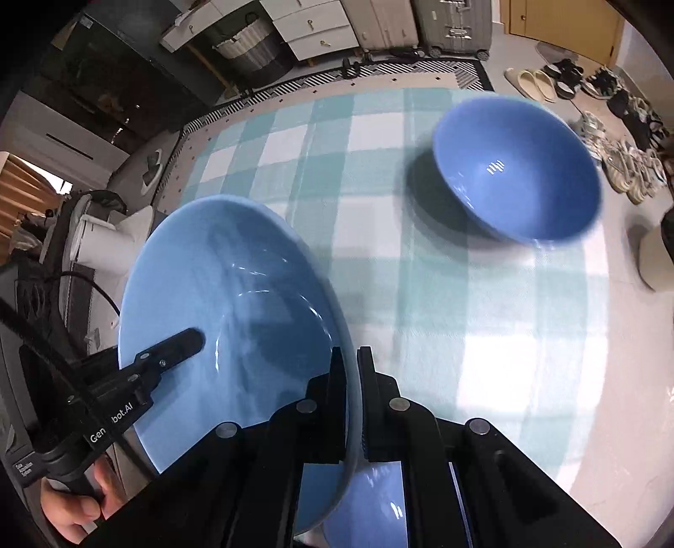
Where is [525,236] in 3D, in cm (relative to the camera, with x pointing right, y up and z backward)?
(18.7, 5.8, -22.2)

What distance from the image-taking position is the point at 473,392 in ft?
0.723

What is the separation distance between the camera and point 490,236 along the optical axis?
0.240 meters

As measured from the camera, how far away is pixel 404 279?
0.856 ft

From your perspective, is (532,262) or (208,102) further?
(208,102)

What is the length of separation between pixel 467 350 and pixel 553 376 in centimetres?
10.6

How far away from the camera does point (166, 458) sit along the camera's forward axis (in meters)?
0.113

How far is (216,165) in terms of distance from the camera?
1.298 feet

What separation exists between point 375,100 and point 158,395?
442mm

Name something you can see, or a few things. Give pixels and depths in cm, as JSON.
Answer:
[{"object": "deep blue bowl", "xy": [518, 177], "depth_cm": 22.4}, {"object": "plate", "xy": [228, 304], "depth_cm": 17.7}]

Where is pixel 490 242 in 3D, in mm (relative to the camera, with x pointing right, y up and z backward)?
(148, 51, -239)

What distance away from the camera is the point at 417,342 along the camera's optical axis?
0.247 meters

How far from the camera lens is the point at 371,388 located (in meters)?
0.087

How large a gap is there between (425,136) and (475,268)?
0.603ft

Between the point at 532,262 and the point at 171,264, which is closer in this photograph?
the point at 171,264

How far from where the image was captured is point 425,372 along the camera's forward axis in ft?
0.784

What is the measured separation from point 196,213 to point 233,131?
16.80 inches

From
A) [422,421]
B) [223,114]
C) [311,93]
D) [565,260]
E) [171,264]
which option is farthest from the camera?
[223,114]
